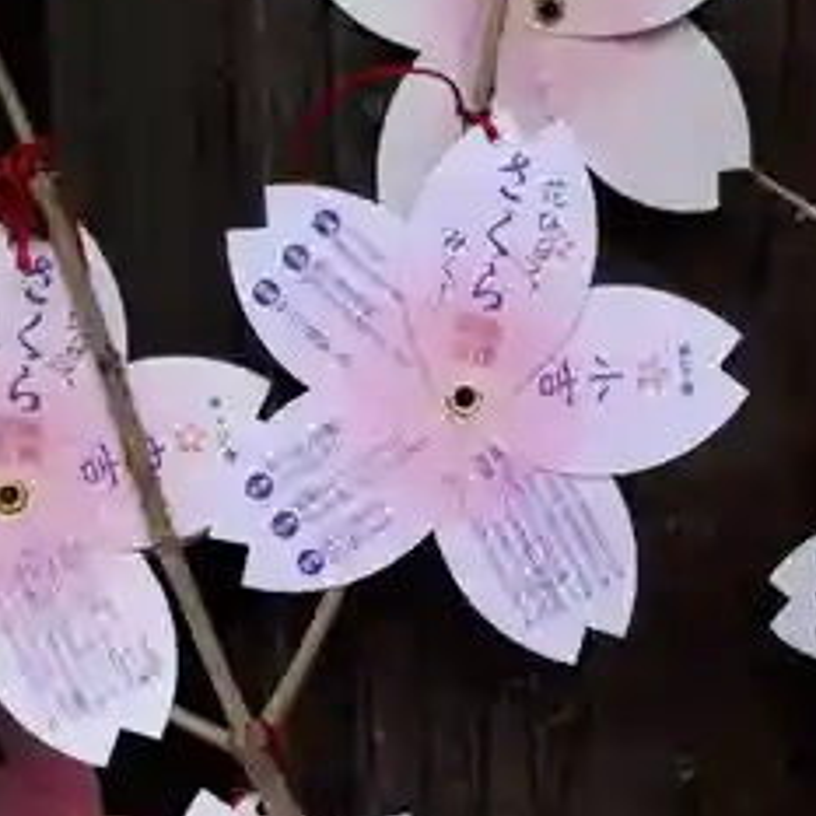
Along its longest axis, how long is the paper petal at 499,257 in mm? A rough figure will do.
74 mm

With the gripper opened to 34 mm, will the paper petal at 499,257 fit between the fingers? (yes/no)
No

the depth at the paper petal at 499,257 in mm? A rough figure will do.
793 mm

